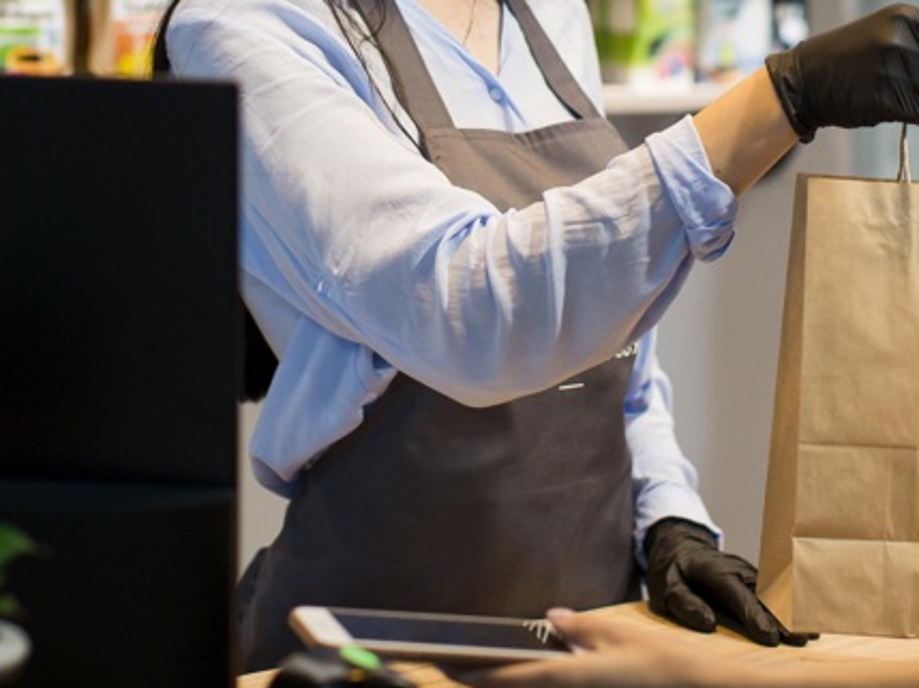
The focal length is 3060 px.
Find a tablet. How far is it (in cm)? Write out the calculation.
Pixel: (429, 635)
Opposite edges: (290, 624), (570, 650)
Apparent size = √((570 - 290)² + (650 - 624)²) = 281 px
Actual size ≈ 16.8 cm
Depth = focal length · actual size / apparent size = 3060 · 16.8 / 281 = 182.9 cm
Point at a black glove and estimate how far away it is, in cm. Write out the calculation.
Pixel: (705, 584)
Opposite edges: (645, 539), (804, 644)
Apparent size = √((804 - 645)² + (644 - 539)²) = 191 px
Actual size ≈ 14.9 cm
Depth = focal length · actual size / apparent size = 3060 · 14.9 / 191 = 238.7 cm
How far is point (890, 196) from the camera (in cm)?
220.1
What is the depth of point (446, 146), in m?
2.43
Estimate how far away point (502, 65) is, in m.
2.59
